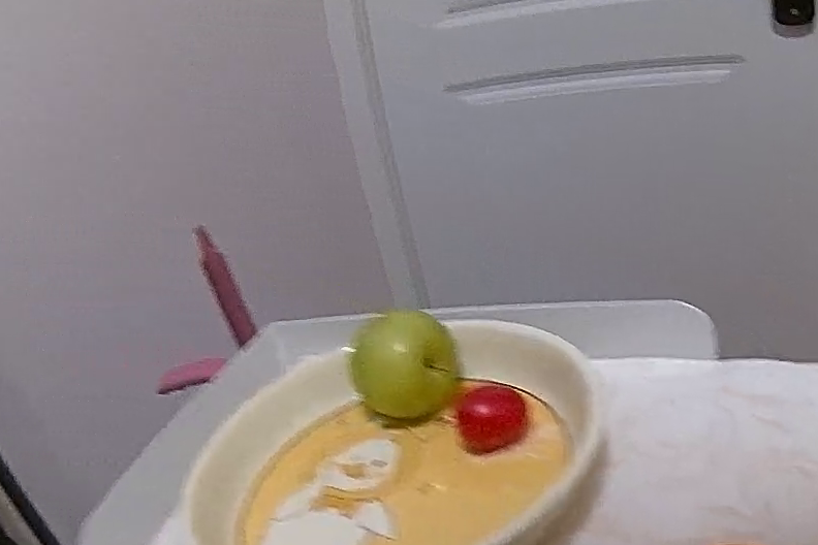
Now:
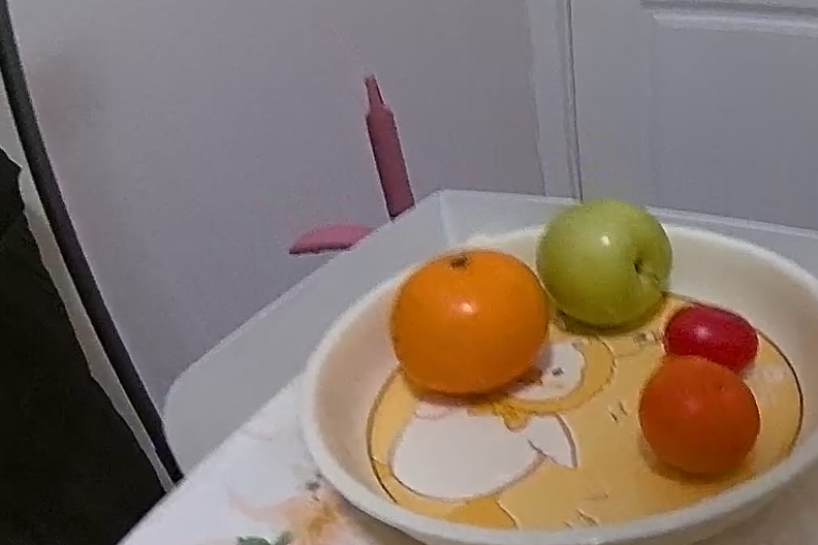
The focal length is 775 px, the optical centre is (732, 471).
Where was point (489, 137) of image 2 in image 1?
[326, 244]
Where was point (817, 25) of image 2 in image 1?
[611, 80]
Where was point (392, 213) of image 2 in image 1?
[240, 342]
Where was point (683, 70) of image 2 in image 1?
[495, 147]
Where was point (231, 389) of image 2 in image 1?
[129, 524]
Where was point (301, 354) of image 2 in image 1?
[178, 486]
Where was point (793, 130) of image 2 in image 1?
[606, 184]
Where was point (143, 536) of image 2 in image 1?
out of view
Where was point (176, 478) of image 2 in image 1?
out of view
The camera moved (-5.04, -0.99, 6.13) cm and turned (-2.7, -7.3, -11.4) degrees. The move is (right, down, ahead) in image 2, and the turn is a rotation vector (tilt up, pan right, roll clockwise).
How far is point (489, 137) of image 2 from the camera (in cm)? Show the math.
Match in image 1: (326, 244)
Lens distortion: too large to triangulate
Depth by eye ≈ 113.4 cm
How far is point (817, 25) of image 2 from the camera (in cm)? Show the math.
Match in image 1: (611, 80)
Lens distortion: too large to triangulate
Depth by eye ≈ 102.9 cm
